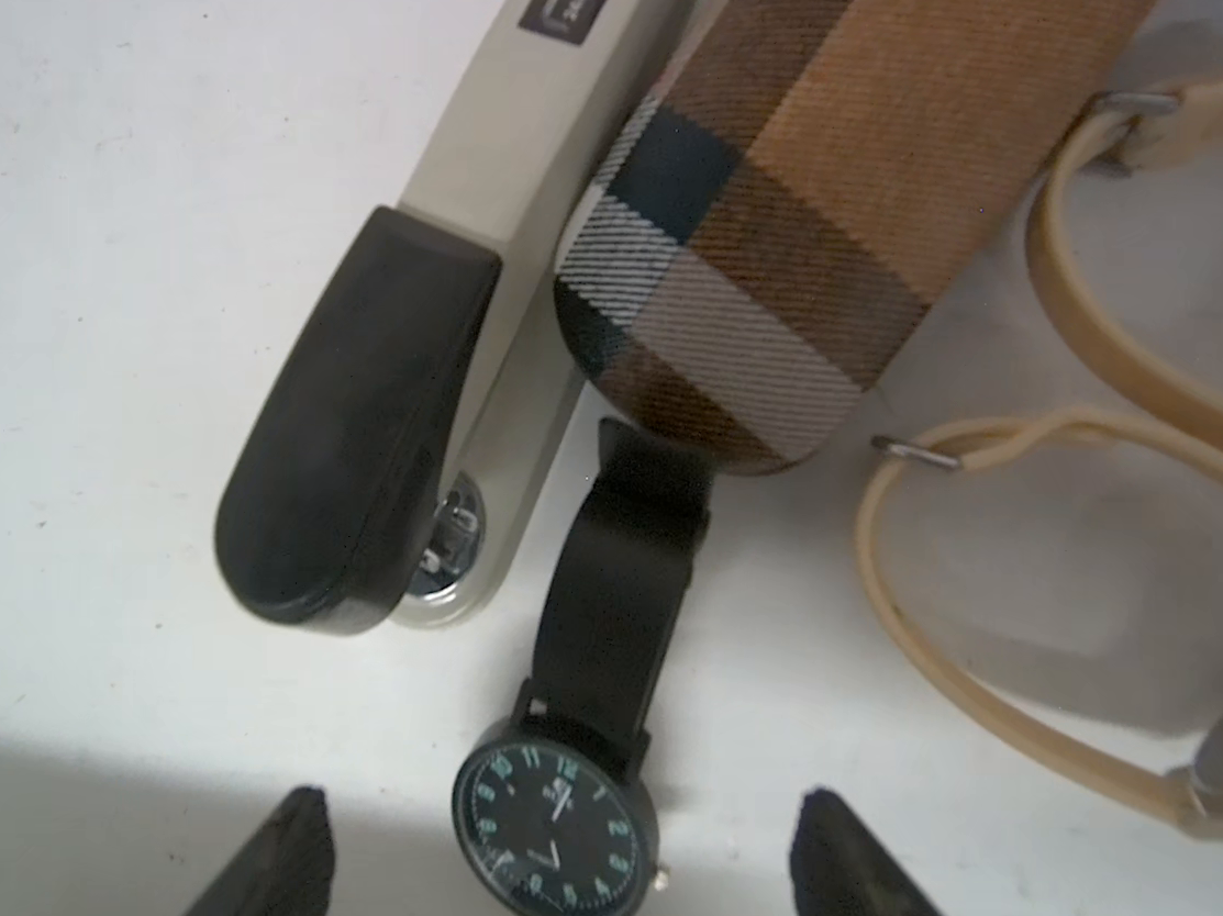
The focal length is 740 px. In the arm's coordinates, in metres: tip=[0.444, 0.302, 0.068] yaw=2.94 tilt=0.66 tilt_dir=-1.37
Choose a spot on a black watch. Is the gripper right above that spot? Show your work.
Black watch: at (557, 840)
Going straight down, the gripper lands at: (619, 744)
Error right in the picture ≈ -0.014 m
Error up in the picture ≈ -0.019 m
Picture right, in the arm's axes = (cos(yaw), sin(yaw)) = (cos(2.94), sin(2.94)) = (-0.980, 0.200)
Picture up, in the arm's axes = (-sin(yaw), cos(yaw)) = (-0.200, -0.980)
Move = error right · picture right + error up · picture up = -0.014 · (-0.980, 0.200) + (-0.019) · (-0.200, -0.980) = (0.018, 0.016) m
Target = tip + move = (0.444, 0.302) + (0.018, 0.016) = (0.462, 0.318) m
Distance to move = √(0.018² + 0.016²) = 0.024 m
Lined up (within 0.02 m)? 0.024 ≥ 0.02, so no
